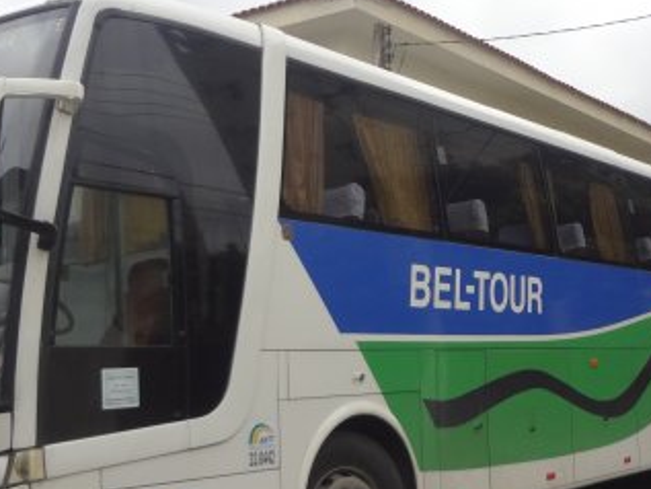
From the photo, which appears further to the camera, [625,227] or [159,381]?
[625,227]

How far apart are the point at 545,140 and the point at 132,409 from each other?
16.8 ft

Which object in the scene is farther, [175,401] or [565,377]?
[565,377]

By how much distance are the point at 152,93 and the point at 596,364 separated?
5.34m

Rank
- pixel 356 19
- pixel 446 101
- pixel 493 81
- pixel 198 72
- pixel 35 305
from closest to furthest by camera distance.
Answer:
pixel 35 305, pixel 198 72, pixel 446 101, pixel 356 19, pixel 493 81

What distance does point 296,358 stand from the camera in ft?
20.7

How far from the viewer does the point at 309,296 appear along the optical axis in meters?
6.46

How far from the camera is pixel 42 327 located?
16.2 ft

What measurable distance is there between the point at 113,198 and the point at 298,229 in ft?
4.56

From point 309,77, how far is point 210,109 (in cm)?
97

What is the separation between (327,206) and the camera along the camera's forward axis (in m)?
6.71

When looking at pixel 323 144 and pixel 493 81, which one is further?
pixel 493 81

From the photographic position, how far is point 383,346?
7.01 meters

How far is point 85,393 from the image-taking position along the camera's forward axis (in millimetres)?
5079

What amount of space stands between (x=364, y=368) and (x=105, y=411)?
2.11 metres

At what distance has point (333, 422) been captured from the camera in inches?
256

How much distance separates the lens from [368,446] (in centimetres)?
686

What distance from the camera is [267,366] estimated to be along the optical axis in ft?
20.0

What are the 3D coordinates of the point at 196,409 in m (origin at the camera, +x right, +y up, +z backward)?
(-0.66, -0.84, -5.61)

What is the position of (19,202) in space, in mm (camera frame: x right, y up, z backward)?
(-1402, 194, -4976)

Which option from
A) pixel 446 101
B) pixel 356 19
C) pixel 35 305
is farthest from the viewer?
pixel 356 19

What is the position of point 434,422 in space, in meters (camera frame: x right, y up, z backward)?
(0.73, -1.19, -7.40)

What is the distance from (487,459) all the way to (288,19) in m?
9.05
